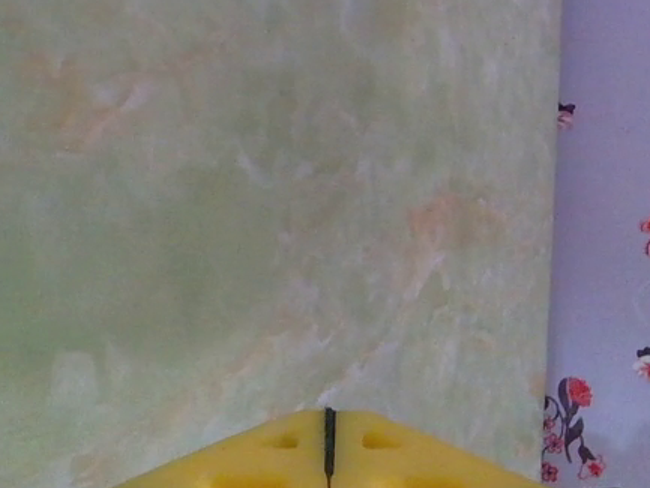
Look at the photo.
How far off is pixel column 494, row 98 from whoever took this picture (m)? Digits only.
0.416
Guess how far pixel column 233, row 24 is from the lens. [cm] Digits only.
19.5
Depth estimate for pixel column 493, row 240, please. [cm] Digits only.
42.9
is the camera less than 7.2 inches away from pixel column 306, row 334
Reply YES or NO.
NO
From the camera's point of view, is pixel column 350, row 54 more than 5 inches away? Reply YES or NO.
YES
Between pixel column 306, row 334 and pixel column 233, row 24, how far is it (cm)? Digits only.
12.2
